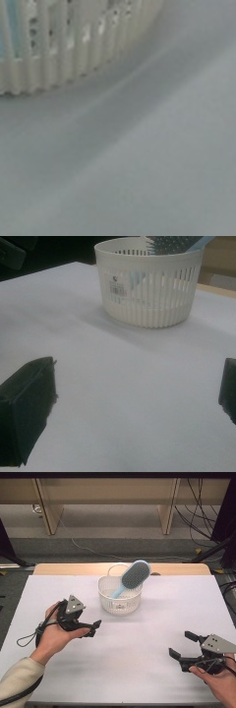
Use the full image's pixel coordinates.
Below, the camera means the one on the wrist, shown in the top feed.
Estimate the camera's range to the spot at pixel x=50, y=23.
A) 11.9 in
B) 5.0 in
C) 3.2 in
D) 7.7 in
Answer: D) 7.7 in
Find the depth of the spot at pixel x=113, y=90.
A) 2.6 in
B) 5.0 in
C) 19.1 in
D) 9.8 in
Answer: D) 9.8 in
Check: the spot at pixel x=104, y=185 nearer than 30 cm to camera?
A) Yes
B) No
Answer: A) Yes
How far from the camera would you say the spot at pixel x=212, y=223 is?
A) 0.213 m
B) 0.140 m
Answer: A) 0.213 m
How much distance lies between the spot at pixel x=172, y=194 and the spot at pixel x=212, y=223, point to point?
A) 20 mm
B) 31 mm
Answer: A) 20 mm
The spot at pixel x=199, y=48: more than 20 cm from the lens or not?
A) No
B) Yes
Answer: B) Yes
